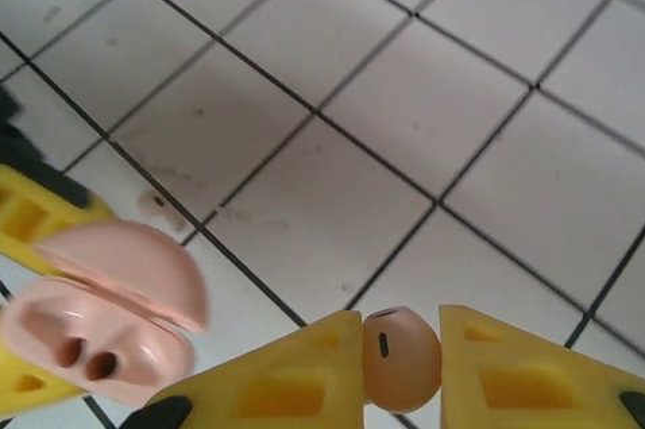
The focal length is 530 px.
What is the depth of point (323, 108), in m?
0.346
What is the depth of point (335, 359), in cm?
7.2
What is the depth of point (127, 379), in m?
0.135
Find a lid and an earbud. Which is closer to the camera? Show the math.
Lid: at (126, 258), depth: about 12.7 cm
Earbud: at (402, 356), depth: about 8.5 cm
Comparison: 8.5 < 12.7
Closer: earbud
